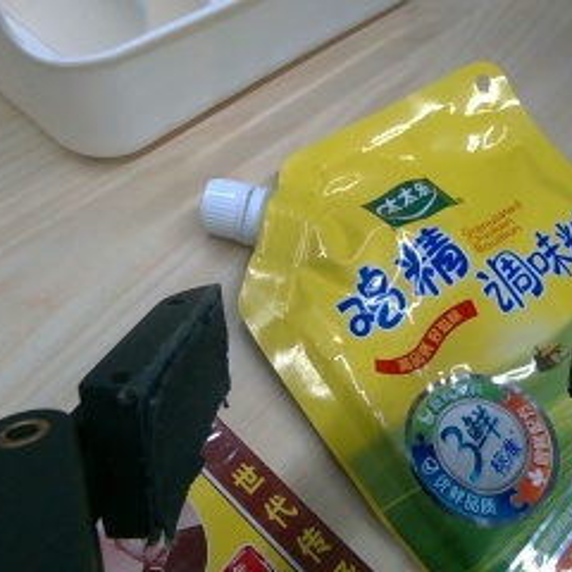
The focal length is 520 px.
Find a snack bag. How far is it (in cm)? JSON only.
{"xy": [442, 232], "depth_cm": 18.0}
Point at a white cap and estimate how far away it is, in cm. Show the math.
Location: (234, 201)
Edges: (225, 237), (239, 181)
Size in the image = sqrt((239 - 225)^2 + (237 - 181)^2) = 58 px
Physical size: about 2.0 cm
Distance = focal length * physical size / size in the image = 520 * 2.0 / 58 = 17.9 cm
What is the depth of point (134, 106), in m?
0.176
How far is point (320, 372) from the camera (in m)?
0.155
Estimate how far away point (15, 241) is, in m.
0.176
